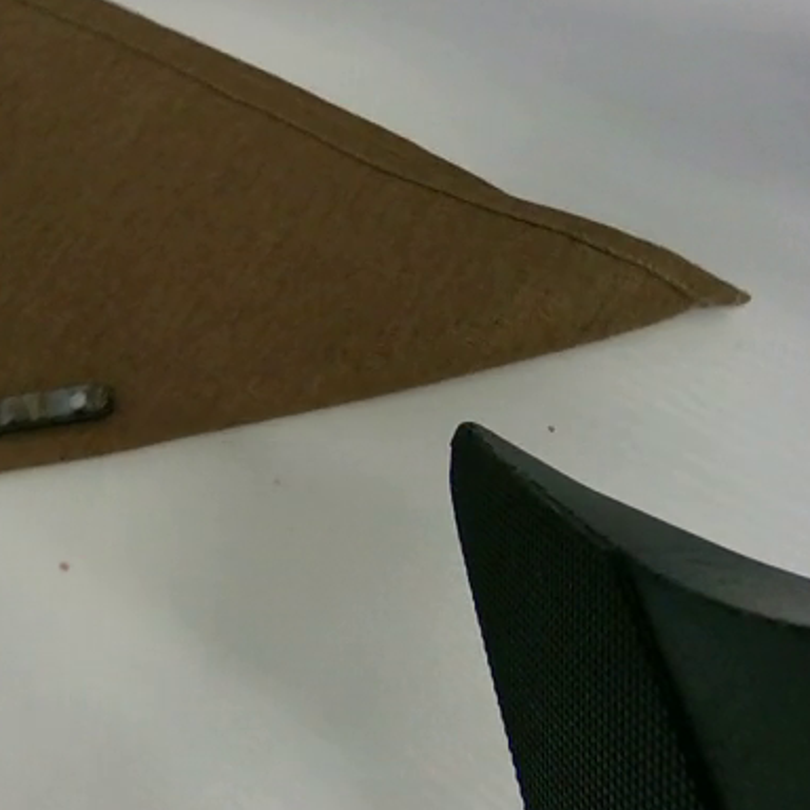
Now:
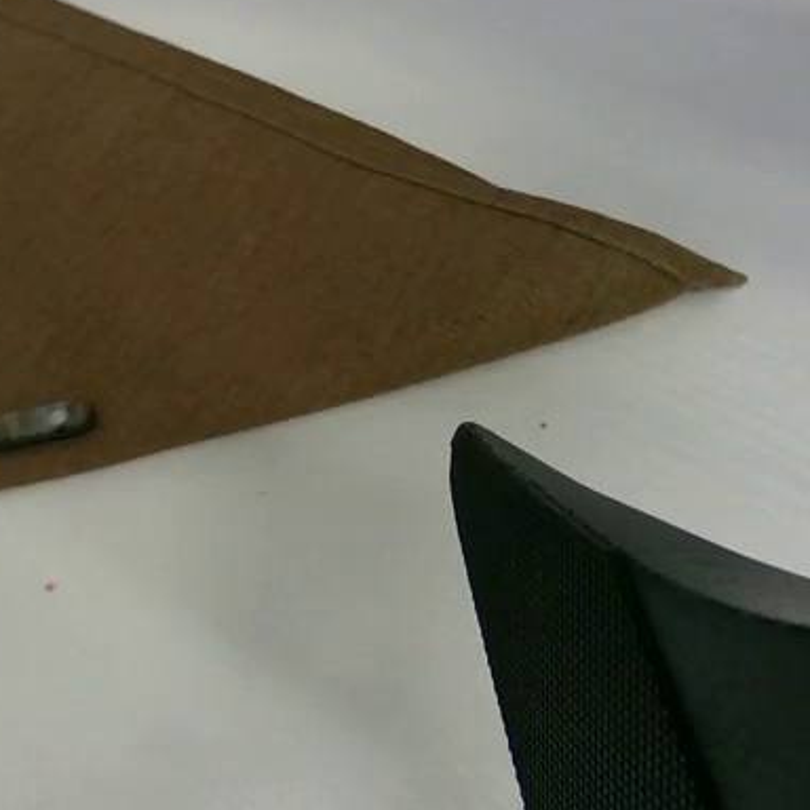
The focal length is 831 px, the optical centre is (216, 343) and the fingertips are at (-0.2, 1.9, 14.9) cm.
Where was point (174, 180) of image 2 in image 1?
[196, 174]
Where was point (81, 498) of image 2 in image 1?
[96, 483]
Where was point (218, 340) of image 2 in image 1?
[238, 332]
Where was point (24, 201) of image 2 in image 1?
[46, 187]
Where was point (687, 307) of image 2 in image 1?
[695, 322]
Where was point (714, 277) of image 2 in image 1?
[720, 294]
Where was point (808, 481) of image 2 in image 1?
[805, 491]
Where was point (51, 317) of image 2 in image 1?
[72, 302]
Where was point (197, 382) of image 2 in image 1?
[217, 372]
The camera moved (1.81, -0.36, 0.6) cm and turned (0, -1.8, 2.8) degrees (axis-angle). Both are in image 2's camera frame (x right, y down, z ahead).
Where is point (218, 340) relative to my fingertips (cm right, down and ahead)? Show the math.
Match in image 1: (238, 332)
Lens distortion: small
With the camera's turn undone = (238, 332) rotated by (0, 1.8, -2.8) degrees = (264, 330)
Disparity in x = 264 - 218 = 46 px
Pixels from centre = 264 - 216 = 48 px
Depth = (focal length * move right - pixels from centre * move ahead) / disparity = (831 * 1.81 - 48 * 0.6) / 46 = (1504.11 - 28.8) / 46 = 1475.31 / 46 = 32.1 cm
Right of the camera = (x - centre x) * depth / focal length = (218 - 216) * 32.1 / 831 = 0.1 cm
Down from the camera = (y - centre y) * depth / focal length = (340 - 343) * 32.1 / 831 = -0.1 cm
From the fingertips = (right, down, depth) - fingertips = (0.1, -0.1, 32.1) - (-0.2, 1.9, 14.9) = (0.3, -2.0, 17.2) cm
Between the fingers? no
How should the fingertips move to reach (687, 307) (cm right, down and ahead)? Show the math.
Match in image 1: (695, 322)
Lens distortion: small
With the camera's turn undone = (695, 322) rotated by (0, 1.8, -2.8) degrees = (729, 297)
Disparity in x = 729 - 687 = 42 px
Pixels from centre = 729 - 216 = 513 px
Depth = (focal length * move right - pixels from centre * move ahead) / disparity = (831 * 1.81 - 513 * 0.6) / 42 = (1504.11 - 307.8) / 42 = 1196.31 / 42 = 28.5 cm
Right of the camera ≈ 16.3 cm
Down from the camera ≈ -1.2 cm
From the fingertips = (right, down, depth) - fingertips = (16.3, -1.2, 28.5) - (-0.2, 1.9, 14.9) = (16.5, -3.1, 13.6) cm
Between the fingers? no
